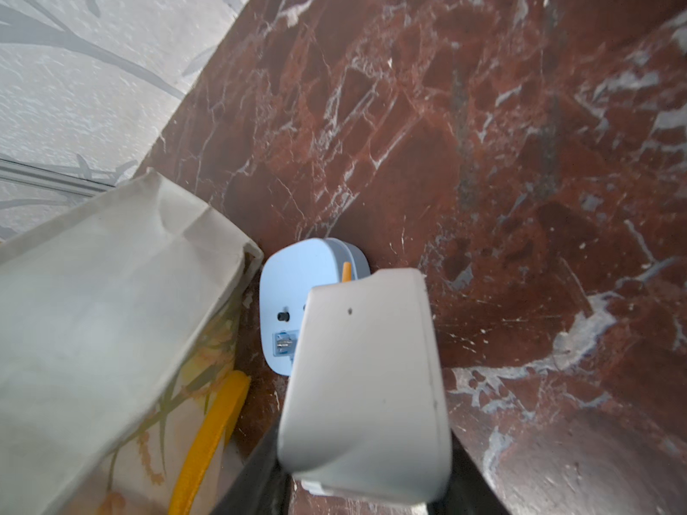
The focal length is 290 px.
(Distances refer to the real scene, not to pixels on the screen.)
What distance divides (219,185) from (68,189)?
0.578 metres

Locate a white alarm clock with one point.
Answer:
[368,379]

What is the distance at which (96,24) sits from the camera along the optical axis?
43.6 cm

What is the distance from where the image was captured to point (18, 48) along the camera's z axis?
45.2cm

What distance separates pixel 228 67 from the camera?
41.3 cm

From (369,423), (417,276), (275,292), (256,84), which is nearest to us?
(369,423)

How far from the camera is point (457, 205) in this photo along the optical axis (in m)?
0.179

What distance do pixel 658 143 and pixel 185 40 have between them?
588 millimetres

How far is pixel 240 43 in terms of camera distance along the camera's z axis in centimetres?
39.5

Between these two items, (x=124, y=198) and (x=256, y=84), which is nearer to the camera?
(x=124, y=198)

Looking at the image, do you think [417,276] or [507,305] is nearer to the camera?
[417,276]

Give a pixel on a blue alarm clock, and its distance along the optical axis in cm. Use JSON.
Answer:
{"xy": [297, 285], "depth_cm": 21.0}

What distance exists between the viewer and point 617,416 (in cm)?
12.2

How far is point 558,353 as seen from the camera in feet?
0.451

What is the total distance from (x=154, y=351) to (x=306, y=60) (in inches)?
10.91

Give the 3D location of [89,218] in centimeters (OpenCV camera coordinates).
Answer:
(-20.2, -2.9, 24.1)

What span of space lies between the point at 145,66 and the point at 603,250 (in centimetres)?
65.4

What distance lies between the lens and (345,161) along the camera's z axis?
24.6cm

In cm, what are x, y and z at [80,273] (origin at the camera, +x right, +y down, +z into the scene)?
(-18.4, 1.0, 21.1)
